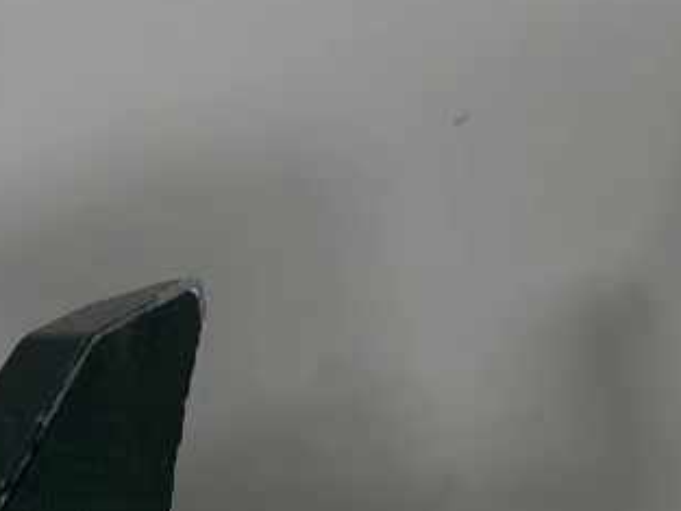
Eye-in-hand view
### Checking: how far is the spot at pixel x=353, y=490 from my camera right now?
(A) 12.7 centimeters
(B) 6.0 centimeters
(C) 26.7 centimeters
(A)

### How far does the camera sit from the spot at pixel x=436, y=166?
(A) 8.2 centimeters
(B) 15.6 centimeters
(B)

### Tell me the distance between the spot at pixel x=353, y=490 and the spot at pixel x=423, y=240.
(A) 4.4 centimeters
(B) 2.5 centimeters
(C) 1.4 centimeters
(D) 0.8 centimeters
(A)

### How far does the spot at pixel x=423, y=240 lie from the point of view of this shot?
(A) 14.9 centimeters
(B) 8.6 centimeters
(A)

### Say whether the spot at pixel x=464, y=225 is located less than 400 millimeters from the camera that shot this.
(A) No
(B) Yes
(B)

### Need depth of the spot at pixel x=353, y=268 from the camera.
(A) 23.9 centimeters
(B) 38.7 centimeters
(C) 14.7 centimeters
(C)

